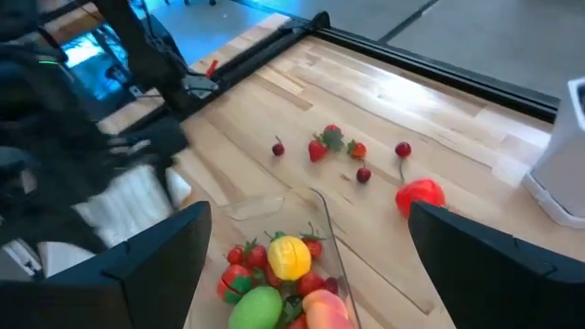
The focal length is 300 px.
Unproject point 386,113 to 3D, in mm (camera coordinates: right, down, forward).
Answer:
(171, -92, 549)

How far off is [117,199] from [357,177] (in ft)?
1.33

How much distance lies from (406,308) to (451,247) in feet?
1.03

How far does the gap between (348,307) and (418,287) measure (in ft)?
0.28

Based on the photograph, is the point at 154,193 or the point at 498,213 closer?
the point at 498,213

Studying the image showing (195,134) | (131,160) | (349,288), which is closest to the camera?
(131,160)

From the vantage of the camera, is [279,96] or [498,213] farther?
[279,96]

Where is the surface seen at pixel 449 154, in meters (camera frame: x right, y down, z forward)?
(0.244, -0.015, 0.468)

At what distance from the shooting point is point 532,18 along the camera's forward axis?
204.8 centimetres

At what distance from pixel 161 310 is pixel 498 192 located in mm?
465

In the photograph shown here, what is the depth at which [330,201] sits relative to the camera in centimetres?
46.1

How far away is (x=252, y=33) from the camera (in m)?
0.82

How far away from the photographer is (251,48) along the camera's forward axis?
0.76m

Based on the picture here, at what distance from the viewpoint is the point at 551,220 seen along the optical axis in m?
0.38

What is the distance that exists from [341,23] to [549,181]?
2.43 metres

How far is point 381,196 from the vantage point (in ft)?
1.47

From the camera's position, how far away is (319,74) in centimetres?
66.2

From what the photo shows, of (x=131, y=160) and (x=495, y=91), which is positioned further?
(x=495, y=91)

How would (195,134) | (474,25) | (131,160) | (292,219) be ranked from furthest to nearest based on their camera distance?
(474,25) → (195,134) → (292,219) → (131,160)

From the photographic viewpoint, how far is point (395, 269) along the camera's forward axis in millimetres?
380

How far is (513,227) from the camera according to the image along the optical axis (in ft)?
1.26

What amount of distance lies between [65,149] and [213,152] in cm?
33.3

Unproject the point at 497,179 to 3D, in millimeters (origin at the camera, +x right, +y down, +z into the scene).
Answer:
(289, 22, 426)
